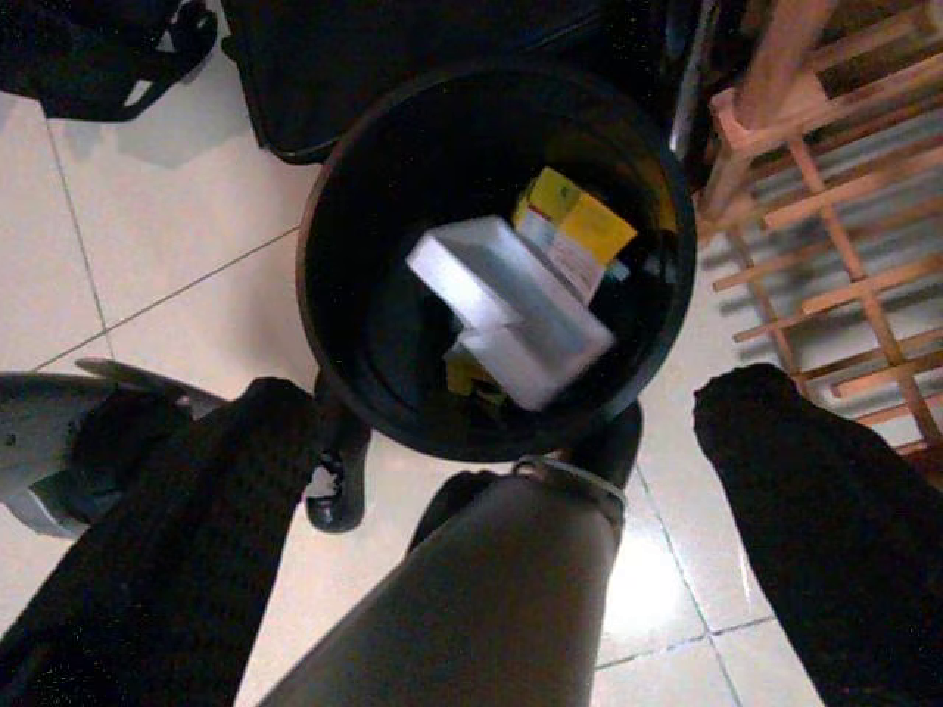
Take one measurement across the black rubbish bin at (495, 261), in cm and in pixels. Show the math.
Physical span ≈ 24.7 cm
Edges: (298, 261), (694, 261)
Apparent span = 694 - 298 = 396 px
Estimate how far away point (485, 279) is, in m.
0.417
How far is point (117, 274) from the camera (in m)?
0.717
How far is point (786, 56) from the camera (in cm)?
24.9
